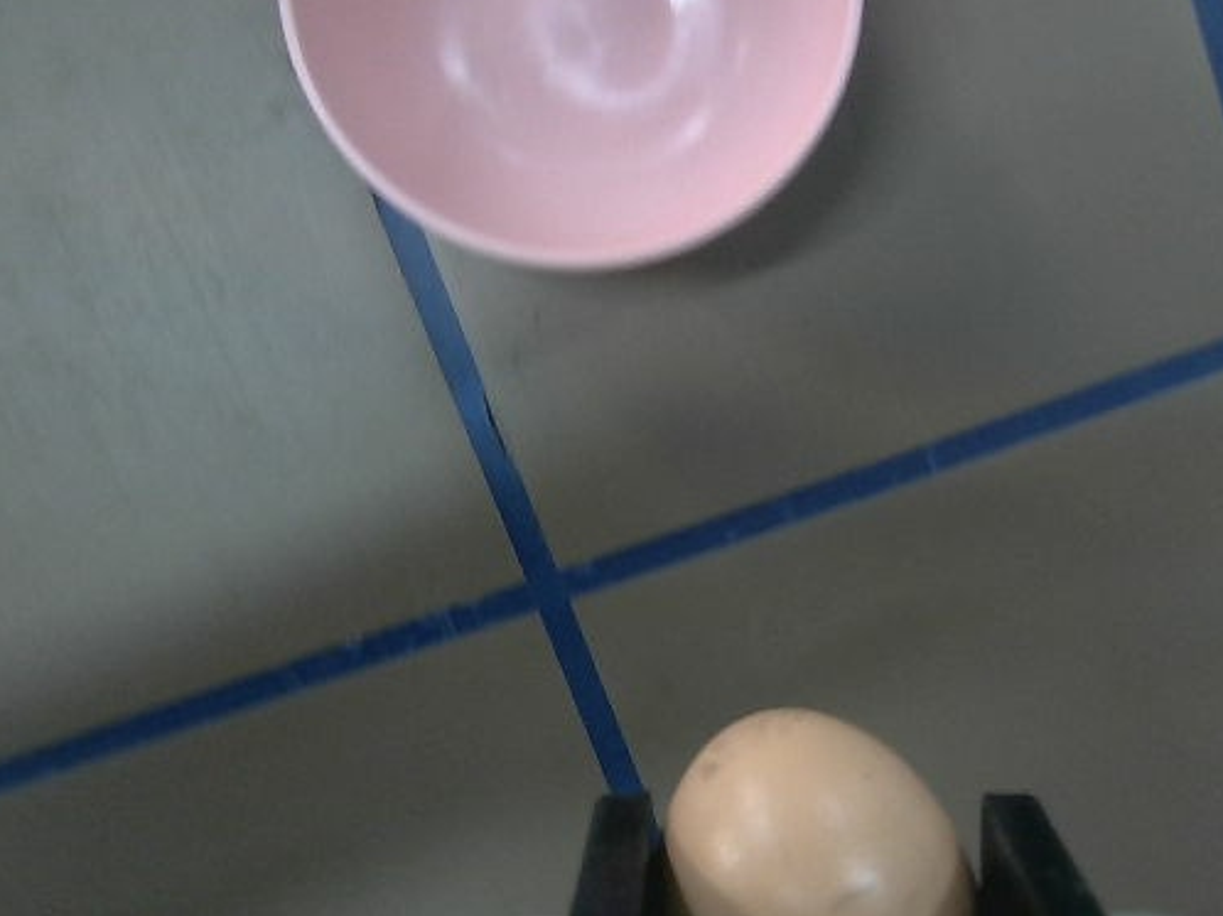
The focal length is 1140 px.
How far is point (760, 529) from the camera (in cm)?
34.5
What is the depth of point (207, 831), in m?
0.35
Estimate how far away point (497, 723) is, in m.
0.35
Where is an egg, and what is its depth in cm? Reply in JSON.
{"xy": [821, 890], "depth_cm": 13.7}
